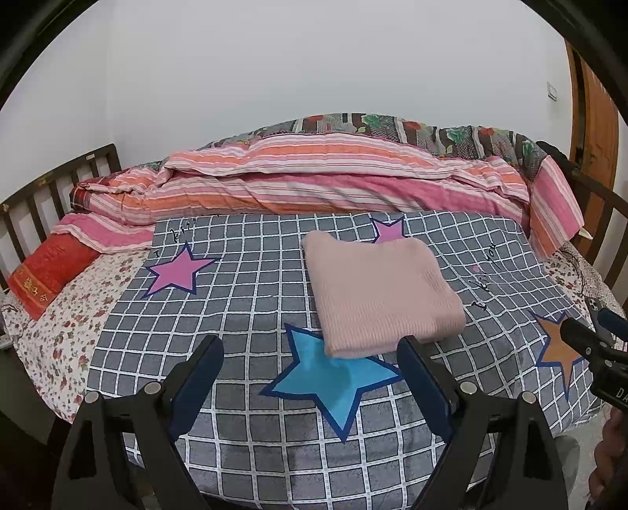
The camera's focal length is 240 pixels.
**Find the depth of the spot at pixel 150,349.
A: 0.49 metres
B: 0.29 metres
C: 0.10 metres
D: 0.17 metres**
B

**What's the camera's distance to the spot at pixel 178,222?
A: 0.31 metres
B: 1.61 metres
C: 0.54 metres
D: 0.93 metres**
C

**what is distance of the spot at pixel 483,152 to the camera
A: 0.33 metres
B: 0.53 metres**
B

**For this image, determine the depth of the spot at pixel 165,316.
A: 0.19 metres
B: 0.35 metres**
B

**I'd like the distance from the camera to the spot at pixel 109,237.
A: 1.10 metres
B: 0.57 metres
C: 0.29 metres**
B

**How far does the spot at pixel 285,173 lie from the point of view of this shot?
A: 0.25 metres
B: 0.55 metres**
B

**How far does the spot at pixel 269,210 lie from the point of view of this shot?
A: 0.82 metres
B: 0.58 metres**
B

